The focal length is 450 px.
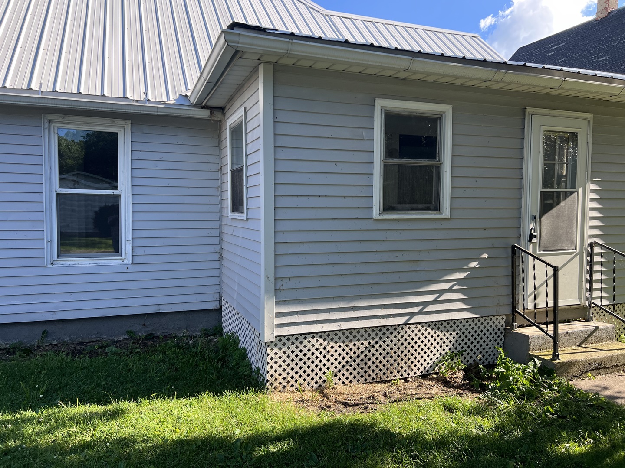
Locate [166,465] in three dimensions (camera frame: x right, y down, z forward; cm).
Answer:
(-100, 159, 308)

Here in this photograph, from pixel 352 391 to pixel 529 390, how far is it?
1687 mm

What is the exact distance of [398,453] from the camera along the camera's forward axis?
3.25 metres

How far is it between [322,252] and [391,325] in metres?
1.14

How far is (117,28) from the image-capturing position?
715 cm

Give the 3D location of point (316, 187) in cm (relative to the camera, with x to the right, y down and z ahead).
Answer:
(4, -47, 454)

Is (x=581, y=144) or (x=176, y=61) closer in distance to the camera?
(x=581, y=144)

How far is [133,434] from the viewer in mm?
3445

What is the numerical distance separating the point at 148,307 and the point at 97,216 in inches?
54.8

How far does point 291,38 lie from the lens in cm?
388

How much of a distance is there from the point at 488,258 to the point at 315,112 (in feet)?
8.64

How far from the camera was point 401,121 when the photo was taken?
4867 mm

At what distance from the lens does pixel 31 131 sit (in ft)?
18.2

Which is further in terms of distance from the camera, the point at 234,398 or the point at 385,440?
the point at 234,398

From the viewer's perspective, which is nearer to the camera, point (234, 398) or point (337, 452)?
point (337, 452)

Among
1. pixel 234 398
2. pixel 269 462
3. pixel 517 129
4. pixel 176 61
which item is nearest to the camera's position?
pixel 269 462

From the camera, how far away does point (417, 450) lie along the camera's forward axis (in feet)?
10.8

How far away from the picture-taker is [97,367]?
16.2 feet

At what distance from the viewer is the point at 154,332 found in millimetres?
6195

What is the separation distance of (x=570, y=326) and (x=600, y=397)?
131cm

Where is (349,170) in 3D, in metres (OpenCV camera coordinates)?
(0.38, -0.65, 4.64)

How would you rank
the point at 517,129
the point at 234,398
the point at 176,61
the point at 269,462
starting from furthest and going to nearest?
1. the point at 176,61
2. the point at 517,129
3. the point at 234,398
4. the point at 269,462

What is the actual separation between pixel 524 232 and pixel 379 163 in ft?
6.84
